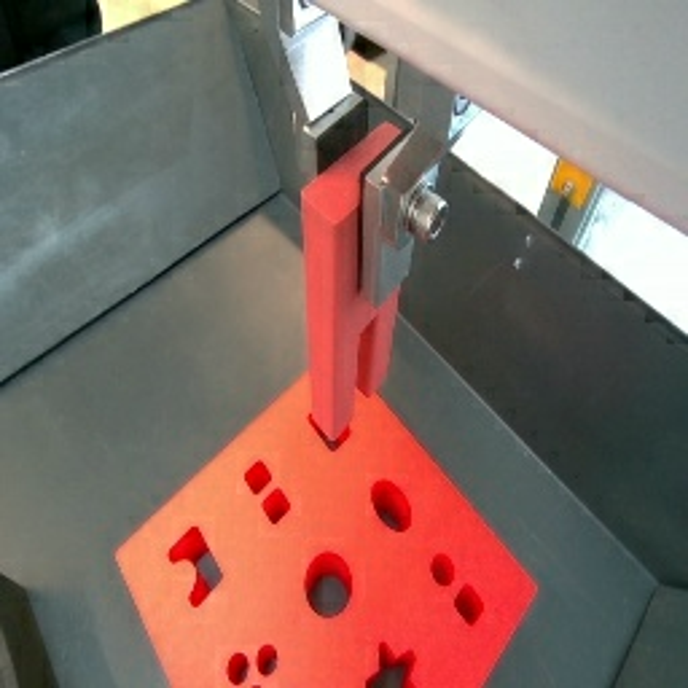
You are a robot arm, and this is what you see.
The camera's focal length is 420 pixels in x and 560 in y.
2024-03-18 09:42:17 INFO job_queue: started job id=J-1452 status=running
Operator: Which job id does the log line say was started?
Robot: The job id is J-1452.
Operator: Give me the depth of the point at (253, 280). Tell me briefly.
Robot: Roughly 52.0 cm from the viewpoint.
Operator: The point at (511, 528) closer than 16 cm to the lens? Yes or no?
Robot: no
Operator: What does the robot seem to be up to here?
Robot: It seems to be fitting a pronged piece into matching holes, or pulling it out of them.
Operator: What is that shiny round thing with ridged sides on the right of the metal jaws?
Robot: It's the head of a metal bolt.
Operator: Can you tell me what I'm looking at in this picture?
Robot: A metal gripper is holding a red two-legged piece over a red board full of variously shaped holes, inside a grey bin.
